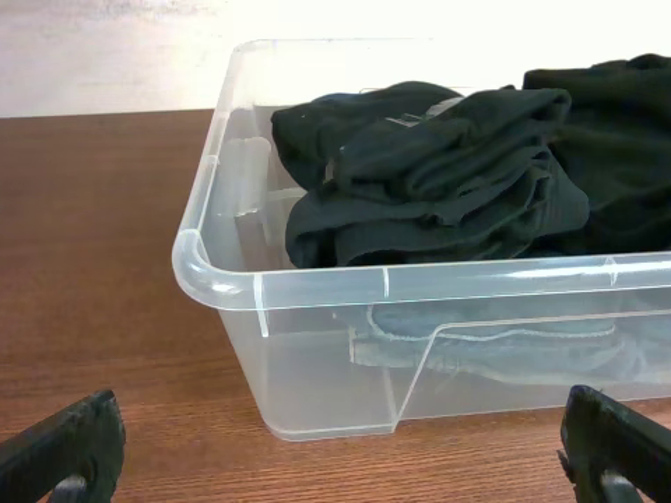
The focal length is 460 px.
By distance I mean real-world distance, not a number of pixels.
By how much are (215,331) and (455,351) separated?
0.174 meters

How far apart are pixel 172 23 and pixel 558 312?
0.534 metres

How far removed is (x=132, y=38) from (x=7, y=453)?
57.7cm

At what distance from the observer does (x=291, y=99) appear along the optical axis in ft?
1.230

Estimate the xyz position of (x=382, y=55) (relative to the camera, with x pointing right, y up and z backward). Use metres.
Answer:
(0.037, 0.156, -0.360)

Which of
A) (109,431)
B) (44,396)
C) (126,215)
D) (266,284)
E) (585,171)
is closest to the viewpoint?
(109,431)

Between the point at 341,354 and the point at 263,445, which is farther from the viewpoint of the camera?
the point at 263,445

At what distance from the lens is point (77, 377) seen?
0.280m

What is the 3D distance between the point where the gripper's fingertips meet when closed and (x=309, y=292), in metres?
0.063

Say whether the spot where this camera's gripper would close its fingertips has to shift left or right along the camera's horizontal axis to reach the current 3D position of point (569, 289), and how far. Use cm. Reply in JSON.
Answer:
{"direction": "right", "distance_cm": 8.2}

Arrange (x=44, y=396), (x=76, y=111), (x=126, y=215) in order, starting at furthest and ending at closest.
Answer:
(x=76, y=111) → (x=126, y=215) → (x=44, y=396)

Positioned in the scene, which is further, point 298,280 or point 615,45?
point 615,45

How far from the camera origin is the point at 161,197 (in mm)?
430

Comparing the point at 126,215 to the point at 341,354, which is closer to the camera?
the point at 341,354

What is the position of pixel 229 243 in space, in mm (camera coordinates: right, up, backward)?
(-46, 3, -201)

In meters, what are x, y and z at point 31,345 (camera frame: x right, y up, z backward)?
(-0.198, -0.062, -0.298)

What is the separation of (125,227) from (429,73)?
0.290m

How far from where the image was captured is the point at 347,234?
181 millimetres

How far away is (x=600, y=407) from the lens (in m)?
0.081

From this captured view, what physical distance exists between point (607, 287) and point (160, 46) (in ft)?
1.821

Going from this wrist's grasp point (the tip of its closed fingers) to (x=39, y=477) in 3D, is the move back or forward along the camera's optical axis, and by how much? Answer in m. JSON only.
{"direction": "back", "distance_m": 0.024}

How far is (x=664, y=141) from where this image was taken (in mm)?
234

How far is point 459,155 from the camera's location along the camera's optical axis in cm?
19.2

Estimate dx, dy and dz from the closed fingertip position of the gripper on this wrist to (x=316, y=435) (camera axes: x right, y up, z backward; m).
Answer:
(-0.012, -0.067, -0.153)

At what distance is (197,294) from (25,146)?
485 mm

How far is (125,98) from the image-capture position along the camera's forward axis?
1.890ft

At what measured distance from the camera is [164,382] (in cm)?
27.7
